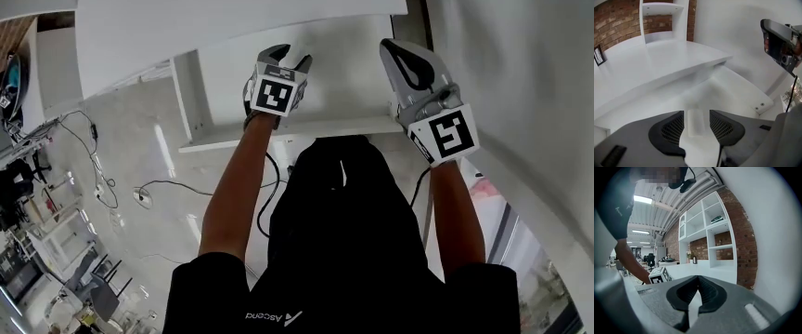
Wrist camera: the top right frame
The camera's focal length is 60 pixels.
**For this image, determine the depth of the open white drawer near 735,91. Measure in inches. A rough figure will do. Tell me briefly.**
The camera is separated from the open white drawer near 735,91 by 9 in.

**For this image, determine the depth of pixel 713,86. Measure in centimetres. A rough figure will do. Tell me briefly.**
The distance from the camera to pixel 713,86 is 26 cm.

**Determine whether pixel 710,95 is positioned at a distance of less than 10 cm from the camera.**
No

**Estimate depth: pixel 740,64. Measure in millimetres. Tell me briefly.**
Relative to the camera, pixel 740,64 sits at a depth of 470 mm.

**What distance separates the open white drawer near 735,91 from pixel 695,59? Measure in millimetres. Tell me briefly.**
The 3D distance between the open white drawer near 735,91 and pixel 695,59 comes to 211 mm.

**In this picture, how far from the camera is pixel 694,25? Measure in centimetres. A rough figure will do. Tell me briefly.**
The estimated depth of pixel 694,25 from the camera is 60 cm.

